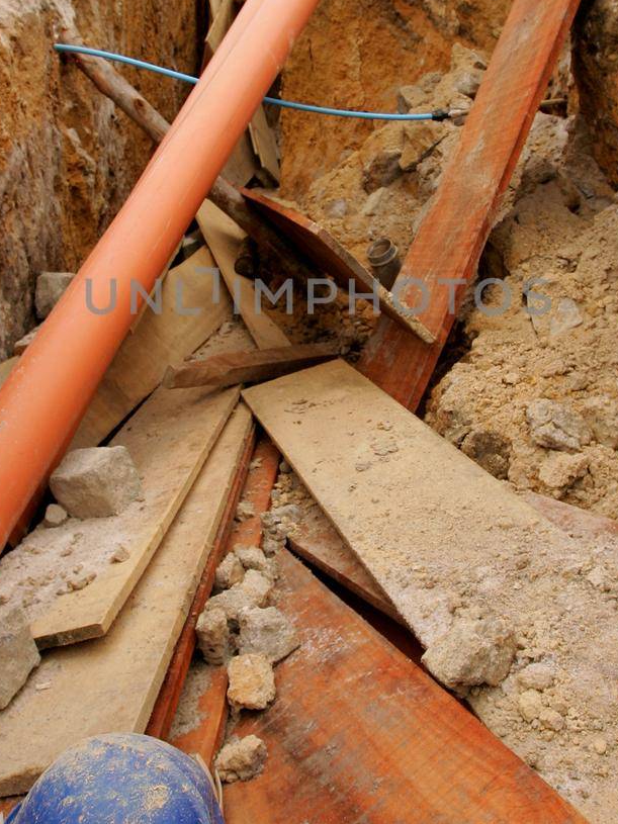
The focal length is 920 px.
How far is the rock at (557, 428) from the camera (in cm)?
330.7
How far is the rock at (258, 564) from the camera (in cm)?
302.3
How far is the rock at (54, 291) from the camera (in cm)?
418.8
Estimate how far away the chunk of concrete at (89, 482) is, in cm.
322.3
